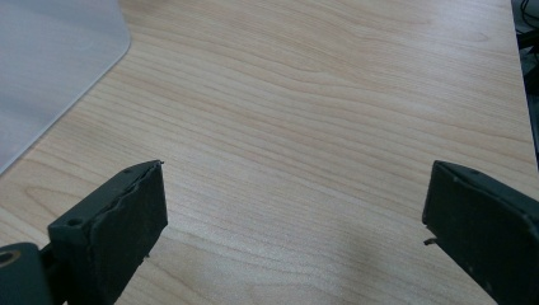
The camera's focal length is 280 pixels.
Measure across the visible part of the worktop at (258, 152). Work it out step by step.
Real span ≈ 26.8 cm
Endpoints: (27, 152), (533, 152)
Apparent span = 533 - 27 = 506 px
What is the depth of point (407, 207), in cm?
13.3
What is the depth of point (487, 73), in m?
0.19
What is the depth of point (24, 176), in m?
0.13
